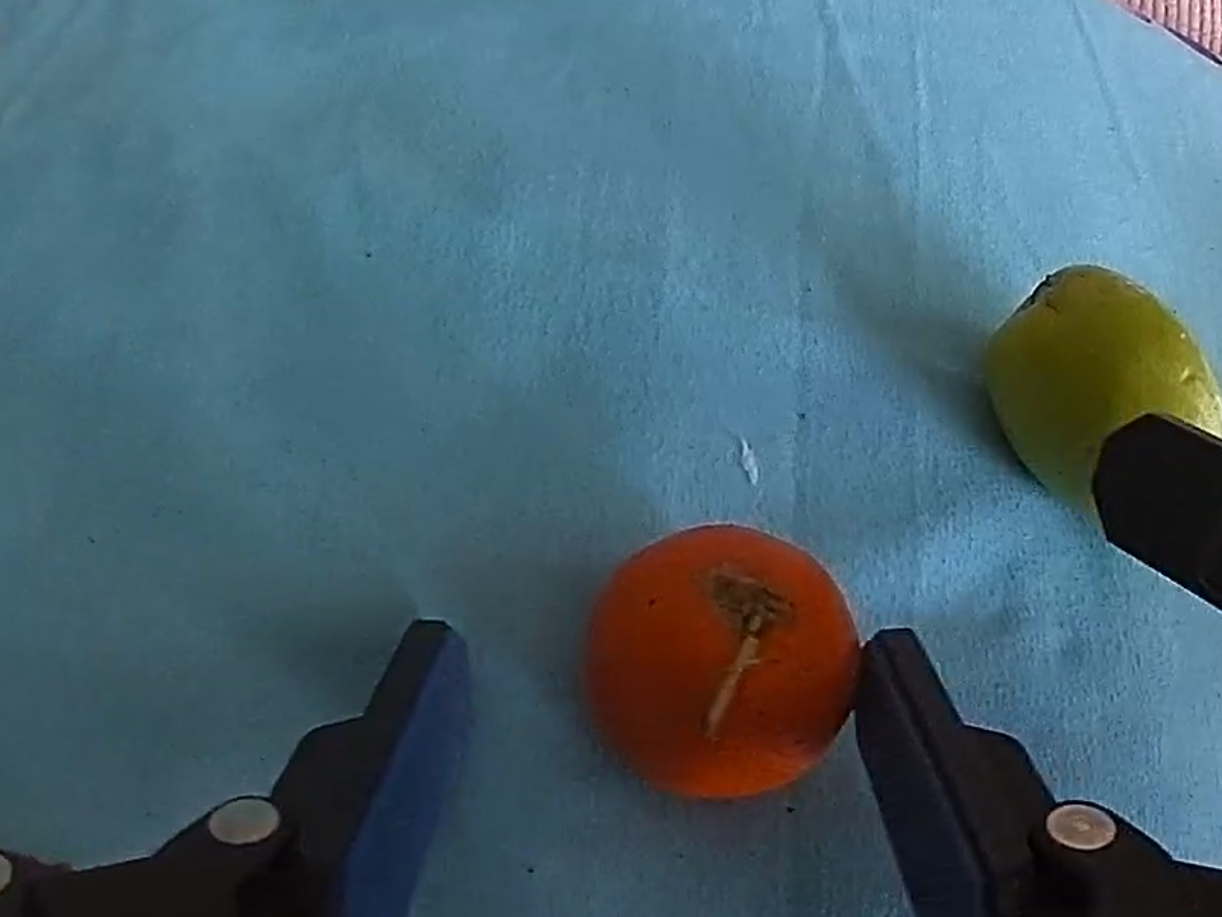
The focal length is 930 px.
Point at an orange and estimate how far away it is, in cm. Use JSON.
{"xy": [716, 640], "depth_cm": 10.8}
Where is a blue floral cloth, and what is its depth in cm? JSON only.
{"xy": [84, 242], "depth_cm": 13.4}
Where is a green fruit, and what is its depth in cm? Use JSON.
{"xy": [1089, 352], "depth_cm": 14.4}
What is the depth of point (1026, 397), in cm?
15.3
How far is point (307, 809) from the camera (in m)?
0.078
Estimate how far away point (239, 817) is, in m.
0.075
